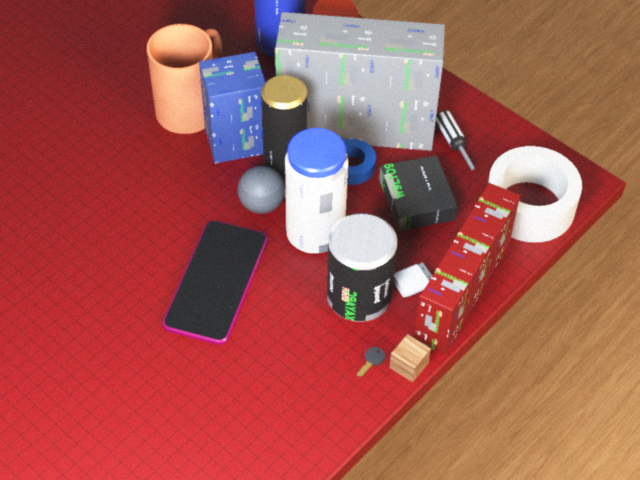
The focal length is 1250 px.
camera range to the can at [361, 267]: 4.3 ft.
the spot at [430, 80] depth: 4.8 ft.
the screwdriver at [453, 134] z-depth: 5.1 ft.
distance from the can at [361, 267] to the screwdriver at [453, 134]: 1.0 ft.
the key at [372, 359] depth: 4.5 ft.
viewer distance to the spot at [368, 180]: 5.0 ft.
